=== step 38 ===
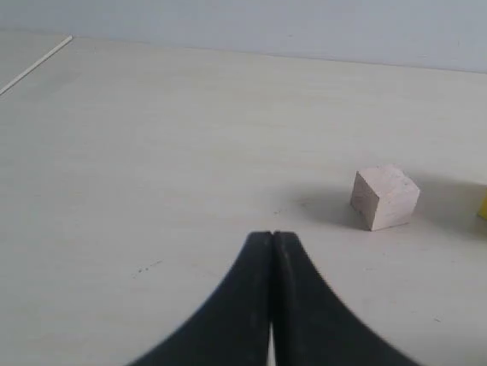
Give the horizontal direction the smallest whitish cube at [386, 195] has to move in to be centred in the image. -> Left.
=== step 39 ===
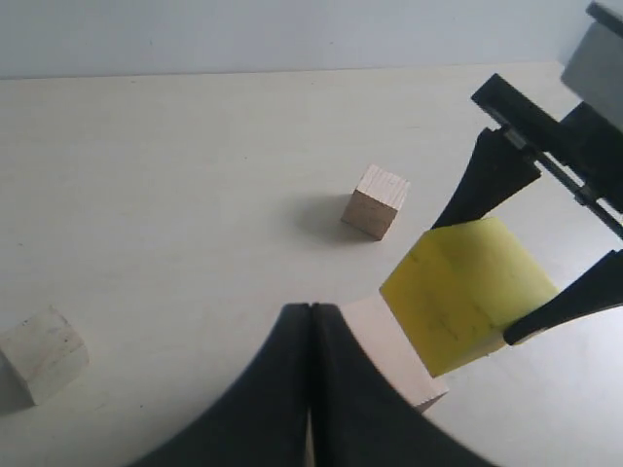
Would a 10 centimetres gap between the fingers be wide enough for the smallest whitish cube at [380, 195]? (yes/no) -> Yes.
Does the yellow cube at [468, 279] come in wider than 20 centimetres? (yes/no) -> No.
